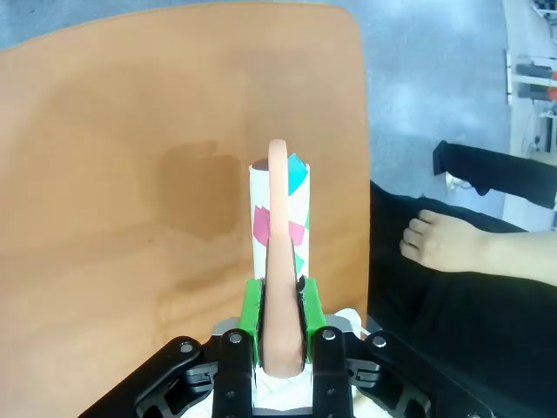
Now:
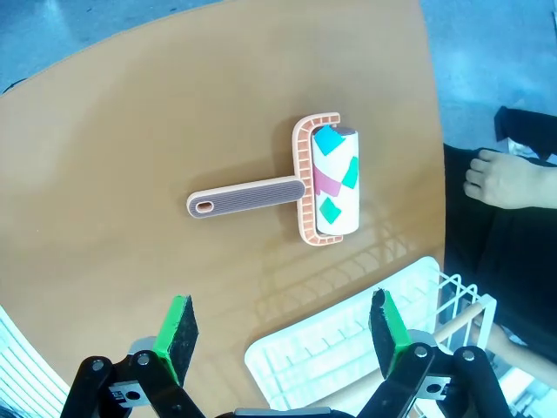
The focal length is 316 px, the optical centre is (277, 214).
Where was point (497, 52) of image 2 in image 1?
[442, 87]
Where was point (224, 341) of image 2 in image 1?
hidden
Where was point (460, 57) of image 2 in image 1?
[404, 90]
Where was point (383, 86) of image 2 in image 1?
[305, 121]
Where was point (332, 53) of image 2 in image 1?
[247, 79]
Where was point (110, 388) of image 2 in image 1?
on the gripper
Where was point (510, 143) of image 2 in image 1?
[448, 177]
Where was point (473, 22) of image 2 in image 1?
[421, 56]
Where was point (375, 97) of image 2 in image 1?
[295, 132]
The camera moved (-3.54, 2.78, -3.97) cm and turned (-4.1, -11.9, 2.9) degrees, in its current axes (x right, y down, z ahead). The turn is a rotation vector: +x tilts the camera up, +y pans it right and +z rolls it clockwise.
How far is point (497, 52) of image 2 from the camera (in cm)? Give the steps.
Match in image 1: (442, 87)
Lens distortion: too large to triangulate
Depth ≈ 129.8 cm
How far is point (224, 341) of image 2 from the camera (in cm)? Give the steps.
Match in image 1: hidden, so can't triangulate
Depth ≈ 37.1 cm
